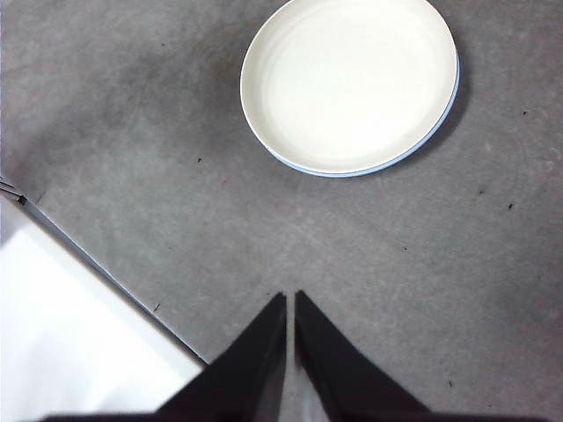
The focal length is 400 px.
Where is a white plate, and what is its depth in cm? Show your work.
Pixel: (348, 81)
Edge pixels: (240, 88), (456, 88)
Size in pixels = 456 - 240 = 216 px
Actual size: about 20.3 cm
Distance = focal length * actual size / size in pixels = 400 * 20.3 / 216 = 37.6 cm
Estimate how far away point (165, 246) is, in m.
0.406
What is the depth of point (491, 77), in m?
0.366
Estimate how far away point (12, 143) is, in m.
0.522
